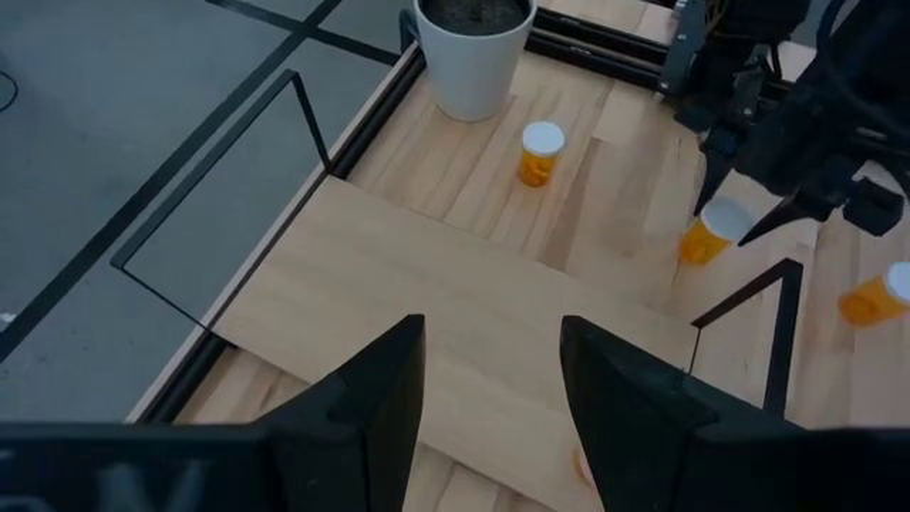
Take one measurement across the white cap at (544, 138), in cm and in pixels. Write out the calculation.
Actual span ≈ 4.5 cm
Edges: (522, 138), (563, 138)
Apparent span = 563 - 522 = 41 px
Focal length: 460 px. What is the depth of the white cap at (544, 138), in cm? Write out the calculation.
Depth = focal length * actual span / apparent span = 460 * 4.5 / 41 = 50.5 cm
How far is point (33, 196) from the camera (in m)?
1.528
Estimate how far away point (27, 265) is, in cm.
141.1
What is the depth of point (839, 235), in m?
0.529
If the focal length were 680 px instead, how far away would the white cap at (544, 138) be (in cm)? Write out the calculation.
Depth = focal length * actual span / apparent span = 680 * 4.5 / 41 = 74.6 cm
